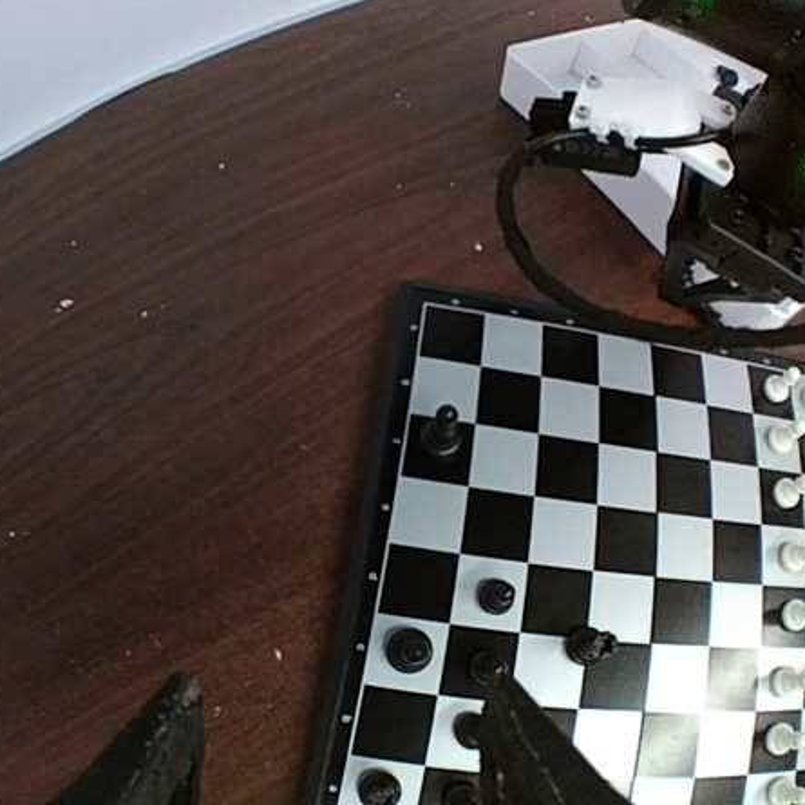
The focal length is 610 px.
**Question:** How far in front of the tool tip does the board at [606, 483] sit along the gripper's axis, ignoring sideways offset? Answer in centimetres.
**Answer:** 16.5 cm

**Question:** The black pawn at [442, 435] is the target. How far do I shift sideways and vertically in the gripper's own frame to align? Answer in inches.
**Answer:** right 1.7 in, down 1.6 in

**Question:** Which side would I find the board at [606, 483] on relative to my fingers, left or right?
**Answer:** right

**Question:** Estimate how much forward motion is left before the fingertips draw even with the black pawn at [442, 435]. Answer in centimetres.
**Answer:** 17.2 cm

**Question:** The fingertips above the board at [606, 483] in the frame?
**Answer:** no

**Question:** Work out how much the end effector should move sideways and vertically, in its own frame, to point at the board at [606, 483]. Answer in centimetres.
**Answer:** right 12.7 cm, down 6.6 cm

